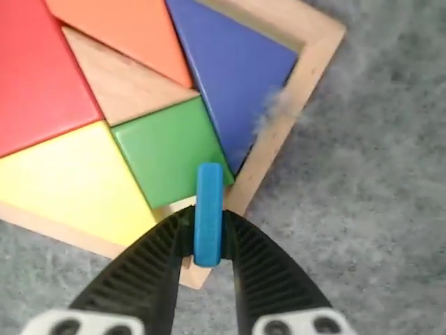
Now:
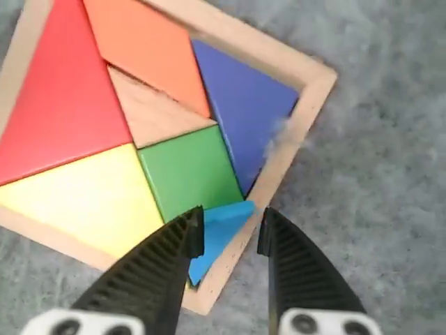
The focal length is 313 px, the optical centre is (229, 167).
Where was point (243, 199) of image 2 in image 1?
[233, 178]
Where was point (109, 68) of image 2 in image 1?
[64, 29]
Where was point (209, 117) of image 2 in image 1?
[190, 87]
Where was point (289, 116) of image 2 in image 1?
[285, 85]
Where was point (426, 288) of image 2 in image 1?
[426, 257]
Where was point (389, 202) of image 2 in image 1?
[394, 174]
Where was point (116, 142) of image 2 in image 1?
[85, 119]
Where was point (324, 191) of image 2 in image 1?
[323, 165]
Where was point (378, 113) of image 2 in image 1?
[391, 75]
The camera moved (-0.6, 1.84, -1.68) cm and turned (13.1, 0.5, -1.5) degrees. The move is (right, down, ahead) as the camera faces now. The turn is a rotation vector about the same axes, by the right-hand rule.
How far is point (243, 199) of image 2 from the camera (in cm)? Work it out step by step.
Same point in image 1: (233, 178)
Lens distortion: small
Corrected for the turn = (233, 178) rotated by (-13.1, -0.5, 1.5) degrees = (229, 252)
Shift in y = 252 − 199 = 53 px
Pixels from centre = 252 − 167 = 85 px
Depth = (focal length × move down − pixels from centre × move ahead) ÷ shift = (313 × 1.84 − 85 × (-1.68)) ÷ 53 = (575.92 − (-142.8)) ÷ 53 = 718.72 ÷ 53 = 13.6 cm
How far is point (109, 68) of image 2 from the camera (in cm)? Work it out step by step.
Same point in image 1: (64, 29)
Lens distortion: small
Corrected for the turn = (64, 29) rotated by (-13.1, -0.5, 1.5) degrees = (75, 104)
Shift in y = 104 − 68 = 36 px
Pixels from centre = 104 − 167 = -63 px
Depth = (focal length × move down − pixels from centre × move ahead) ÷ shift = (313 × 1.84 − (-63) × (-1.68)) ÷ 36 = (575.92 − 105.84) ÷ 36 = 470.08 ÷ 36 = 13.1 cm
